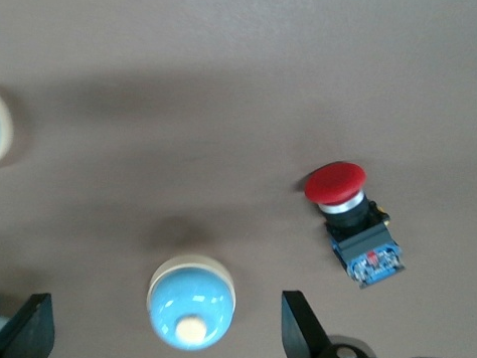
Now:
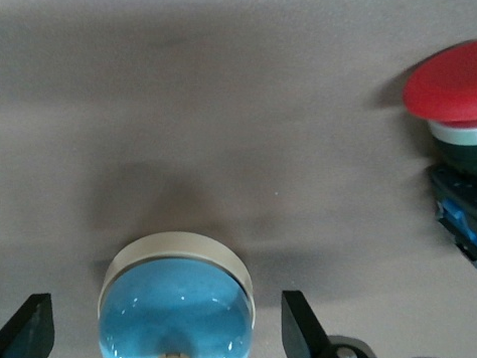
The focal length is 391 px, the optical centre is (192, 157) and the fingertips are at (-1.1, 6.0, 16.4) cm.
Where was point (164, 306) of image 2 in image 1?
[189, 293]
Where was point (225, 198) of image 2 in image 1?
[220, 236]
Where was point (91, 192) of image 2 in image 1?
[149, 231]
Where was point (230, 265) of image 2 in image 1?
[223, 272]
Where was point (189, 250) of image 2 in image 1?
[201, 263]
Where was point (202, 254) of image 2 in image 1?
[208, 266]
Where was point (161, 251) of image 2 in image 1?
[187, 263]
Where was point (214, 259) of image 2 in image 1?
[214, 269]
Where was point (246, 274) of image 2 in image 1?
[230, 277]
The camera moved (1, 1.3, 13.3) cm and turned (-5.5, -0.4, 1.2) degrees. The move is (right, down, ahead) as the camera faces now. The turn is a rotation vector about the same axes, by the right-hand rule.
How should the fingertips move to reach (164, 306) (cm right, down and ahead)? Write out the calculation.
Match in image 1: (189, 293)
Lens distortion: small
Without the rotation = (189, 293) rotated by (5.5, 0.4, -1.2) degrees = (194, 252)
Shift in y = 252 - 306 = -54 px
Pixels from centre = 252 - 157 = 95 px
Depth = (focal length × move down - pixels from centre × move ahead) / shift = (391 × 1.3 - 95 × 13.3) / (-54) = (508.3 - 1263.5) / (-54) = -755.2 / (-54) = 14.0 cm
Right of the camera = (x - centre x) × depth / focal length = (164 - 192) × 14.0 / 391 = -1.0 cm
Down from the camera = (y - centre y) × depth / focal length = (306 - 157) × 14.0 / 391 = 5.3 cm
From the fingertips = (right, down, depth) - fingertips = (-1.0, 5.3, 14.0) - (-1.1, 6.0, 16.4) = (0.1, -0.7, -2.4) cm
Between the fingers? yes
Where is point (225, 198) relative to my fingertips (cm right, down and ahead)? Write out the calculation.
Match in image 1: (220, 236)
Lens distortion: small
Without the rotation = (220, 236) rotated by (5.5, 0.4, -1.2) degrees = (224, 197)
Shift in x = 224 - 225 = -1 px, too small to triangulate
Depth ≈ 14.6 cm
Right of the camera = (x - centre x) × depth / focal length = (225 - 192) × 14.6 / 391 = 1.2 cm
Down from the camera = (y - centre y) × depth / focal length = (198 - 157) × 14.6 / 391 = 1.5 cm
From the fingertips = (right, down, depth) - fingertips = (1.2, 1.5, 14.6) - (-1.1, 6.0, 16.4) = (2.3, -4.5, -1.8) cm
Between the fingers? no
